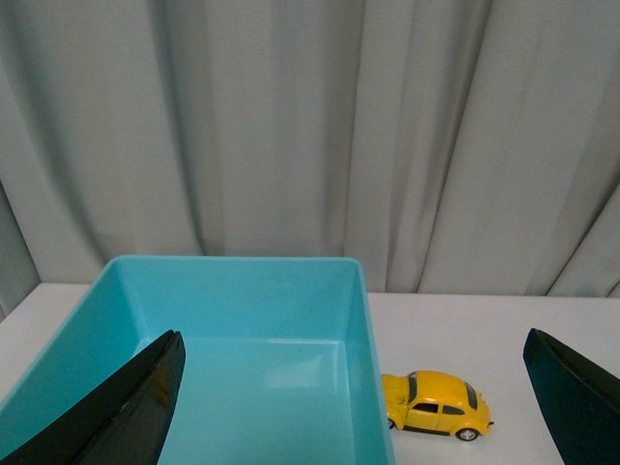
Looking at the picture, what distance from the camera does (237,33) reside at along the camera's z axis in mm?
370

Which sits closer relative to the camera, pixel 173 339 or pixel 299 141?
pixel 173 339

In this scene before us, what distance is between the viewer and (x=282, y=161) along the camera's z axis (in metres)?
0.433

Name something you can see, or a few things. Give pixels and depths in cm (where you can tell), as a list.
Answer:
- white tabletop [501,324]: 48.1 cm
- beetle [437,406]: 34.0 cm
- teal bin [237,262]

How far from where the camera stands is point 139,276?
415 millimetres

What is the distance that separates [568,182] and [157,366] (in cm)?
45.6

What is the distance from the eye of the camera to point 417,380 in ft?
1.165

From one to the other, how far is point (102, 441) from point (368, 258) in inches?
17.31

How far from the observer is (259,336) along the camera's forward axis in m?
0.450

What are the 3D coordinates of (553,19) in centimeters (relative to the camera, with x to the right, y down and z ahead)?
(19.8, -17.3, 34.6)

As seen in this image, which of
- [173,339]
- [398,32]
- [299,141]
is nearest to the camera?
[173,339]

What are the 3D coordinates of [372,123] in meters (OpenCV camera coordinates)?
(0.058, -0.101, 0.397)

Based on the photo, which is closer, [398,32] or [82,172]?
[398,32]

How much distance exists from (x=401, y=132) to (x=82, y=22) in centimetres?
30.4

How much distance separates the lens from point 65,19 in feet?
1.230

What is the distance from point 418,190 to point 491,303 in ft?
0.591

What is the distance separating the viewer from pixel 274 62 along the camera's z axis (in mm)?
380

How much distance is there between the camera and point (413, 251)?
0.495 metres
